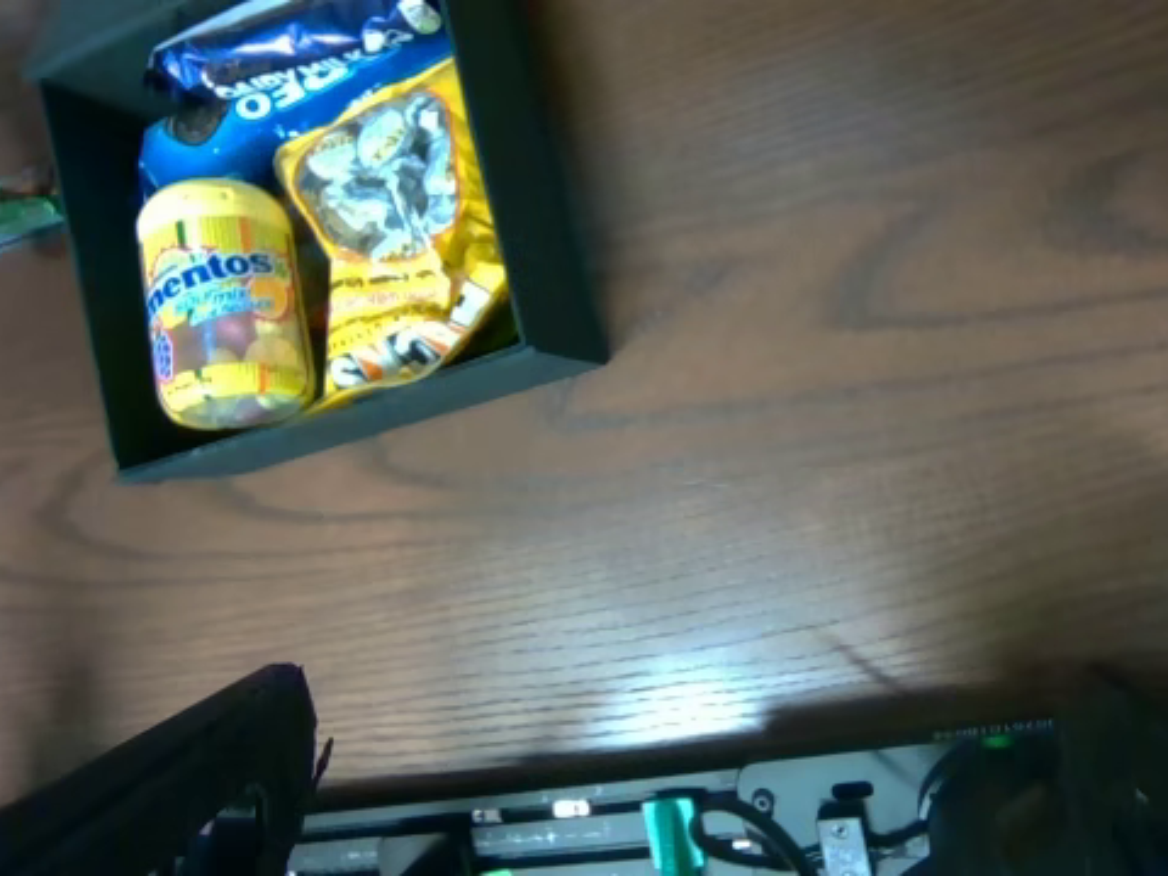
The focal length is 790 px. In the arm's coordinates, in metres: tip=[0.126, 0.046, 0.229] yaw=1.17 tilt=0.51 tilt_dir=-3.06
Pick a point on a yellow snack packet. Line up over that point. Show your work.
Yellow snack packet: at (378, 173)
Going straight down, the gripper lands at: (826, 527)
Gap right in the image ≈ -0.173 m
Gap up in the image ≈ 0.143 m
Image right, in the arm's axes = (cos(yaw), sin(yaw)) = (cos(1.17), sin(1.17)) = (0.390, 0.921)
Image up, in the arm's axes = (-sin(yaw), cos(yaw)) = (-0.921, 0.390)
Move = gap right × image right + gap up × image up = -0.173 × (0.390, 0.921) + 0.143 × (-0.921, 0.390) = (-0.199, -0.104) m
Target = tip + move = (0.126, 0.046) + (-0.199, -0.104) = (-0.073, -0.058) m
Distance to move = √((-0.199)² + (-0.104)²) = 0.225 m
Already lined up (within 0.02 m)? 0.225 ≥ 0.02, so no
